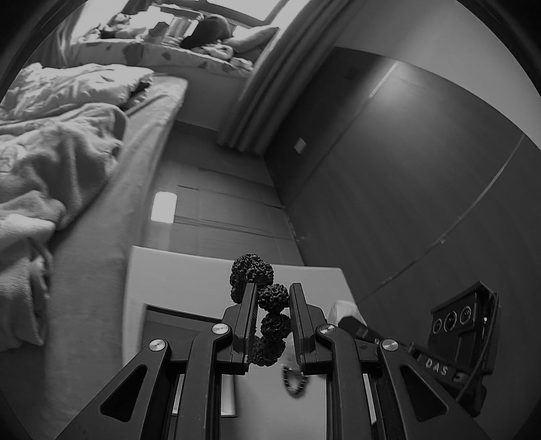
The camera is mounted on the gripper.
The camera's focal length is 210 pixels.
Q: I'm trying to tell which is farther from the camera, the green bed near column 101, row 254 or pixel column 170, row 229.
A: That would be pixel column 170, row 229.
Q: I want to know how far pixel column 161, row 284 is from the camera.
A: Close to 25.9 cm.
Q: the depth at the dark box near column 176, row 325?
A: Maybe 21.0 cm.
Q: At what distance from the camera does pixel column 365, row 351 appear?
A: The depth is 6.8 cm.
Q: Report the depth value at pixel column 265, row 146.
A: Roughly 161.2 cm from the viewpoint.
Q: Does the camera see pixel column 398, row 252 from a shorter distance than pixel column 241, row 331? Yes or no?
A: no
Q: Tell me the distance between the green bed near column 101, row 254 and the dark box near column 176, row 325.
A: ~15.9 cm
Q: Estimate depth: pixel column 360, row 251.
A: Close to 81.8 cm.
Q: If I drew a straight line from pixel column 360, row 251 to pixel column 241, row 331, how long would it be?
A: I get 83.5 cm.
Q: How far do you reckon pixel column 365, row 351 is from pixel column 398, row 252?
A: The distance is about 74.0 cm.
